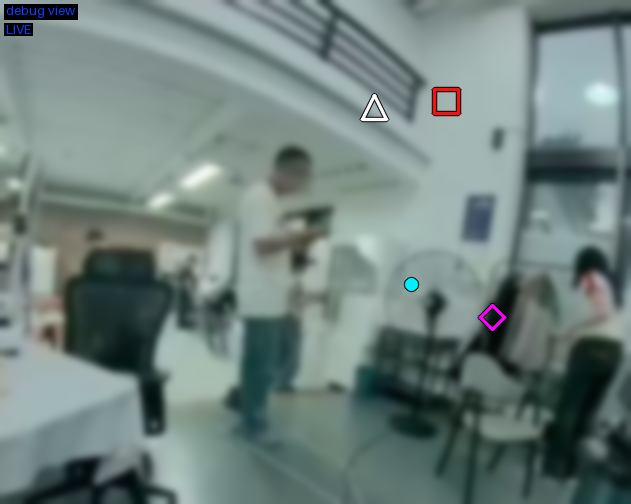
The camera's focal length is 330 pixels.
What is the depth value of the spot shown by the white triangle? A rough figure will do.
It's roughly 10 feet from the lens.

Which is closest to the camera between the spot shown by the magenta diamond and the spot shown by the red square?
That's the spot shown by the magenta diamond.

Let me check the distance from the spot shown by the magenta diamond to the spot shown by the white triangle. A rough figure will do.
Roughly 7 feet.

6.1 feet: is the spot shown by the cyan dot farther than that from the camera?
Yes

